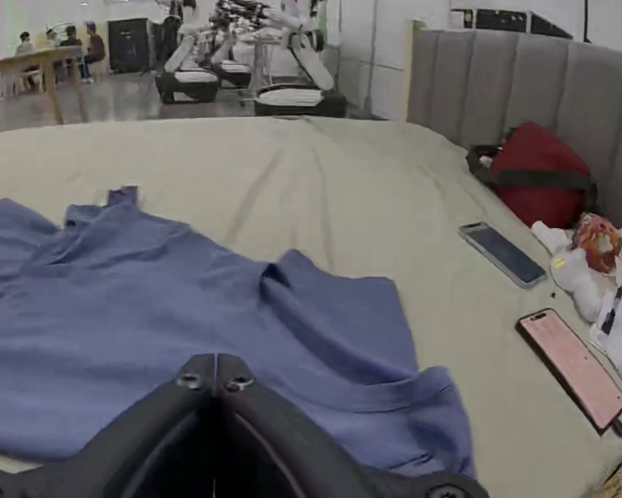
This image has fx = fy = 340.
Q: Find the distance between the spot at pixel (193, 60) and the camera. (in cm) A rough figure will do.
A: 349 centimeters
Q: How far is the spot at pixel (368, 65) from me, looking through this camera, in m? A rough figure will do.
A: 3.13 meters
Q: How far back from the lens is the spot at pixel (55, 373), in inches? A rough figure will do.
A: 8 inches
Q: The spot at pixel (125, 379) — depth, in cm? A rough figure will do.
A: 22 centimeters
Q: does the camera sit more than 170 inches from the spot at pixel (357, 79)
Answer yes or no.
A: No
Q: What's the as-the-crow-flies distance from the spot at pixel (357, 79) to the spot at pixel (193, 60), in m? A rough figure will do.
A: 1.96 meters
